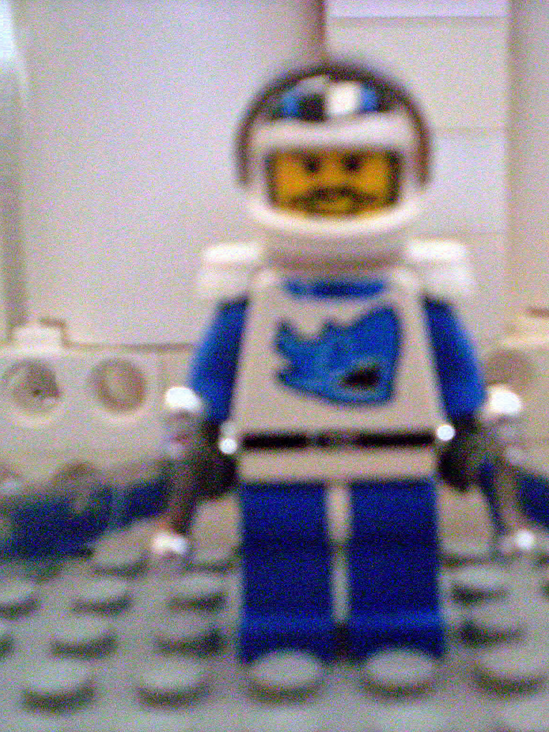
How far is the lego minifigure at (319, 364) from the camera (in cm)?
7.9
